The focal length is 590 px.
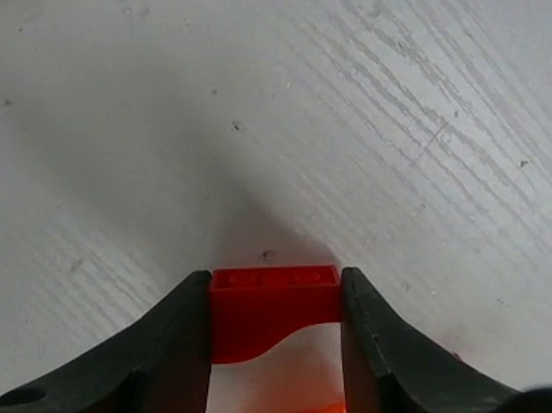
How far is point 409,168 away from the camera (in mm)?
151

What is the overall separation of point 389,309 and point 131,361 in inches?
1.92

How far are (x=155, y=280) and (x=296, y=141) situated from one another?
52 millimetres

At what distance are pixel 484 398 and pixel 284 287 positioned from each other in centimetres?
7.5

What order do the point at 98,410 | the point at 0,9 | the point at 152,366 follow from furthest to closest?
the point at 0,9
the point at 152,366
the point at 98,410

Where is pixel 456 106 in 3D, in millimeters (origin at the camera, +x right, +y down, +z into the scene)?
(46, -26, 148)

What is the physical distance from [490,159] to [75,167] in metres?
0.106

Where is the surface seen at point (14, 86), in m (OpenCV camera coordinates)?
(-0.063, -0.029, 0.144)

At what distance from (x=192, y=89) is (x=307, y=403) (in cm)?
9.1

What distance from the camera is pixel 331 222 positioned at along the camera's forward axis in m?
0.154

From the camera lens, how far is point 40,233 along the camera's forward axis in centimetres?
15.2

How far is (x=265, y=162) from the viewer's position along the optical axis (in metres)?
0.150

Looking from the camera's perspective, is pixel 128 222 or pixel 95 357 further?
pixel 128 222

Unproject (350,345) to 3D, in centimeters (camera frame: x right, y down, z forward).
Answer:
(1.4, 2.7, 11.3)

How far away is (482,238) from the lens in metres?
0.156

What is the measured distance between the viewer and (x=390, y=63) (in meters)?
0.146

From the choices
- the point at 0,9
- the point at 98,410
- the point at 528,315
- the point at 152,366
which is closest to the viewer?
the point at 98,410

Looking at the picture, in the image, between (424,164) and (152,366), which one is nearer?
(152,366)

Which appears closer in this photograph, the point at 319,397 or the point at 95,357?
the point at 95,357

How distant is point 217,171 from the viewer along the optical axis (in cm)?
15.0

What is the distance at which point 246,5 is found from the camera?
0.142 m

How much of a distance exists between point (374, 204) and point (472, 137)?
0.031 m

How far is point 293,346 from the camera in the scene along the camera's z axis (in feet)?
0.528
